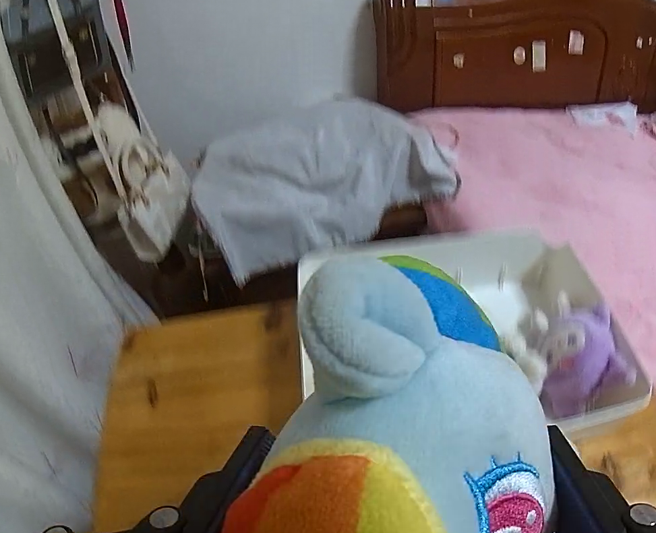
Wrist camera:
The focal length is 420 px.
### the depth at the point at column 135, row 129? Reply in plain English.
The camera sees the point at column 135, row 129 at a depth of 0.792 m.

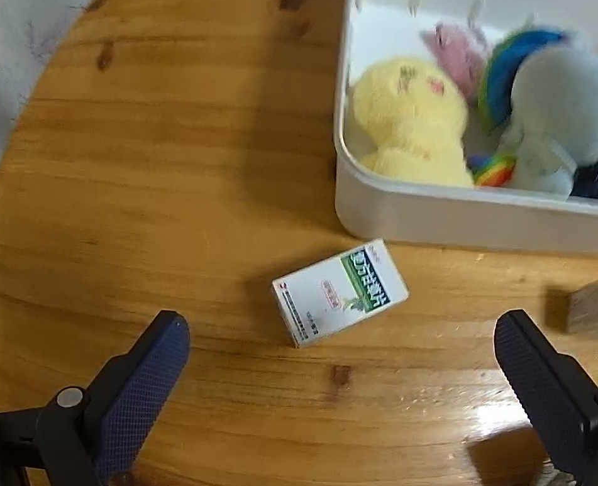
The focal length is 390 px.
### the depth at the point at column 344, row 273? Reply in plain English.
The camera sees the point at column 344, row 273 at a depth of 0.190 m.

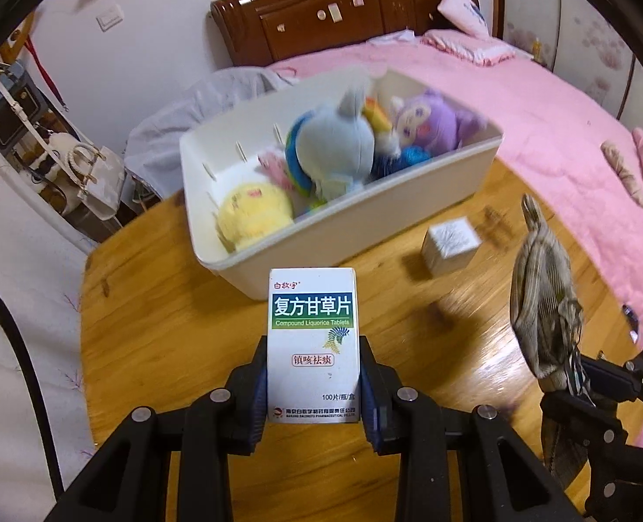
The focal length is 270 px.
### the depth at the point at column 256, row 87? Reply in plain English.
The camera sees the point at column 256, row 87 at a depth of 0.649 m.

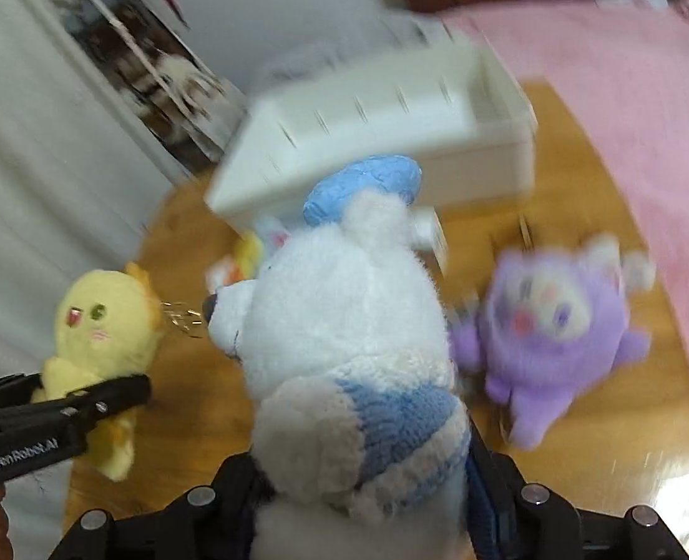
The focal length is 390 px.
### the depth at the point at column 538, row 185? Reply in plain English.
The camera sees the point at column 538, row 185 at a depth of 0.328 m.

